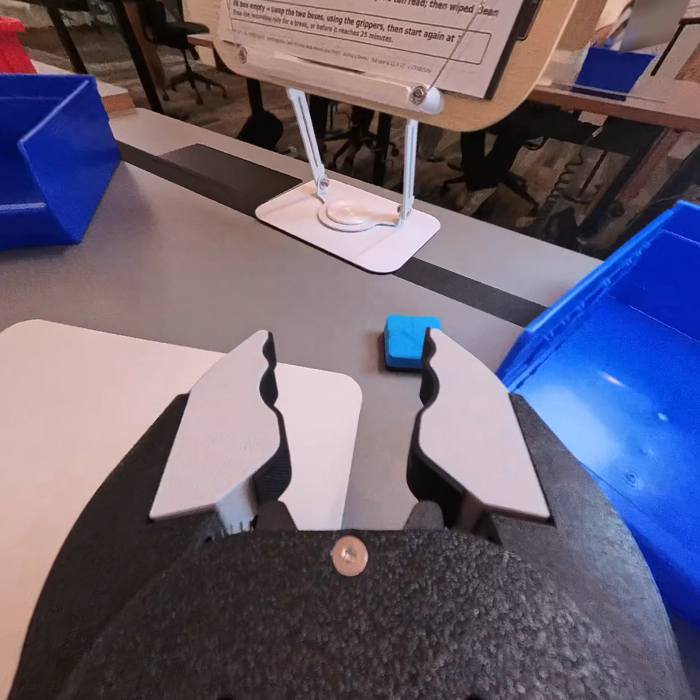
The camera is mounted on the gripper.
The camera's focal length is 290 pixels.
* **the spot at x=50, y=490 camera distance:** 184 mm
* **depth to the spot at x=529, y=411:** 83 mm
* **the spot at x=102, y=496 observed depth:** 62 mm
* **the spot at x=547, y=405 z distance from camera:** 243 mm
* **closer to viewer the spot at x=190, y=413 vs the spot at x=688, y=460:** the spot at x=190, y=413
